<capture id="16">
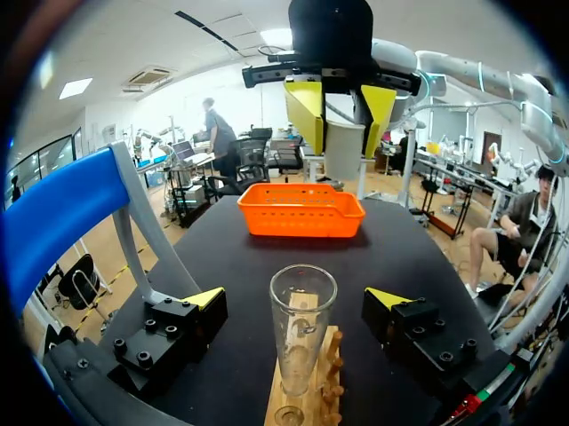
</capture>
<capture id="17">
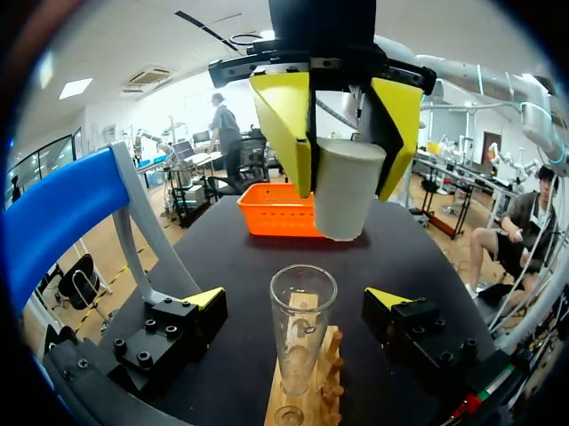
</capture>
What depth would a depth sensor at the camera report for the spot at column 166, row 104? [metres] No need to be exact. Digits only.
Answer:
3.8
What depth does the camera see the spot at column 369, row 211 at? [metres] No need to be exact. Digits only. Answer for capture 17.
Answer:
0.6
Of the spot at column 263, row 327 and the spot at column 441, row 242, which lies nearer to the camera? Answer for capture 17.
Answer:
spot at column 263, row 327
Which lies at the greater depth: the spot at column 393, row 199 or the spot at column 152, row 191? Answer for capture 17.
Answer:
spot at column 152, row 191
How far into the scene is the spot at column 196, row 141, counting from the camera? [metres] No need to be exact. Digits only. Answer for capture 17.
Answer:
4.9
